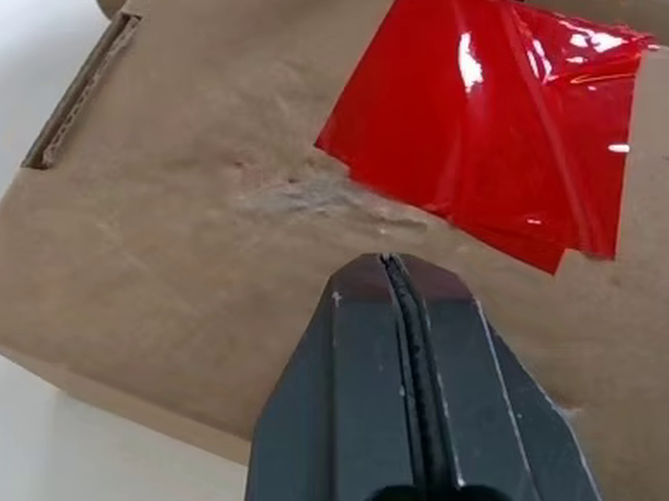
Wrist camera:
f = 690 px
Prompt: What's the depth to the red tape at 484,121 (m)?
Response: 0.11

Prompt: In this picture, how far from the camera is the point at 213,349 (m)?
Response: 0.10

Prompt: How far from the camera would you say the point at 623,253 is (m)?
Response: 0.10

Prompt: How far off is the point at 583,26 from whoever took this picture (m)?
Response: 0.12

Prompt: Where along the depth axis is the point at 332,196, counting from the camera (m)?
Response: 0.11

